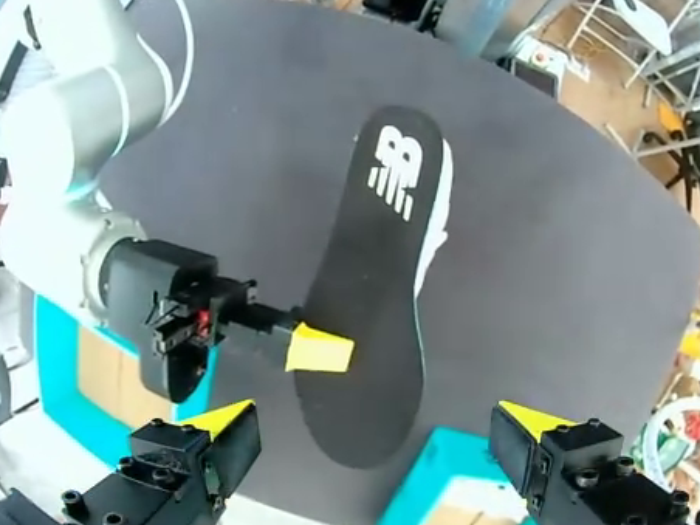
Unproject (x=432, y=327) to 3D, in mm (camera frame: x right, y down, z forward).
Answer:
(132, 104, 508)

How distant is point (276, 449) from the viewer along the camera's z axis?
534 mm

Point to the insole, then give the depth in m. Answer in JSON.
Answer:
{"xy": [380, 277], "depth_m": 0.197}

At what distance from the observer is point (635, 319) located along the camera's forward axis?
48.9 centimetres

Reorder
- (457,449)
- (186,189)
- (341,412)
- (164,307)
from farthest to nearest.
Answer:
1. (186,189)
2. (457,449)
3. (341,412)
4. (164,307)

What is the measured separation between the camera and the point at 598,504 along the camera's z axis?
0.035 m

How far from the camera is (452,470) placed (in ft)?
1.294

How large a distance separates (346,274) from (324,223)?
1.024ft

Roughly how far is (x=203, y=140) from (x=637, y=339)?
0.948 metres

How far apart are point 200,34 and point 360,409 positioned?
0.691 metres

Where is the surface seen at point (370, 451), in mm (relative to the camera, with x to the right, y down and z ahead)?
(13, 136, 208)

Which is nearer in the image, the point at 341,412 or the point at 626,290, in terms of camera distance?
the point at 341,412

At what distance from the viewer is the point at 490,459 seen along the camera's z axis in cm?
44.0

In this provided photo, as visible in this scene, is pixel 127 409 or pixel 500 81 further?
pixel 127 409

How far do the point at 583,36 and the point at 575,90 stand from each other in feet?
1.441

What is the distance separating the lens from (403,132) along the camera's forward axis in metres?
0.199

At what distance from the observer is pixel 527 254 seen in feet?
1.618

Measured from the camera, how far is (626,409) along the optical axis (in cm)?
50.1
